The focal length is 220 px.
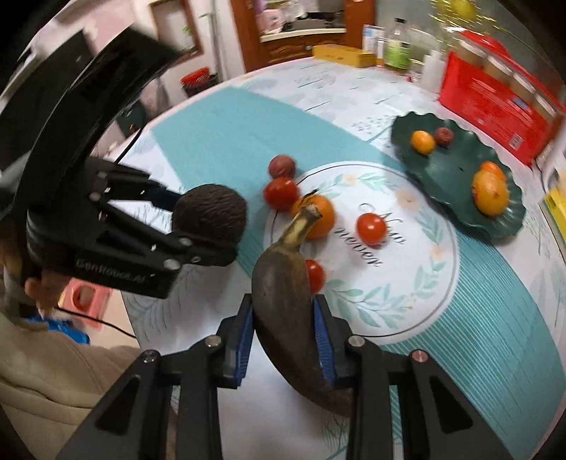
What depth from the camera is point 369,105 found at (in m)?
0.312

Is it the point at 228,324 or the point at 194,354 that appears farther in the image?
the point at 228,324

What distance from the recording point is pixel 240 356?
75mm

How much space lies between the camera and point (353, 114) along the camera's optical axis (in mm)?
297

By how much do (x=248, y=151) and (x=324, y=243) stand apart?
0.168m

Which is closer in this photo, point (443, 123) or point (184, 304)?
point (184, 304)

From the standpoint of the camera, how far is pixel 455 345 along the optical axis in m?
0.130

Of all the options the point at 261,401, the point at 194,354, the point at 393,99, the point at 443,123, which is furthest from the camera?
the point at 393,99

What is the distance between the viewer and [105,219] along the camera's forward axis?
3.37 inches

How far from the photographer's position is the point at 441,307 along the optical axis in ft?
0.490

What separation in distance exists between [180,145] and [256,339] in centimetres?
32.3

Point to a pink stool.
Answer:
[85,297]

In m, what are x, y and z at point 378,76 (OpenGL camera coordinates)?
(0.248, 0.438, -0.400)

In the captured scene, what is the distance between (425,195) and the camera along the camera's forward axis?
8.16 inches

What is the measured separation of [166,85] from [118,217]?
1.687 meters

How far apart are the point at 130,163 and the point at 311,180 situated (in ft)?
1.130

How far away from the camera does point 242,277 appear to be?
186 mm

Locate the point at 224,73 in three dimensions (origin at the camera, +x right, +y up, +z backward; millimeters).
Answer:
(-435, 1243, -1170)
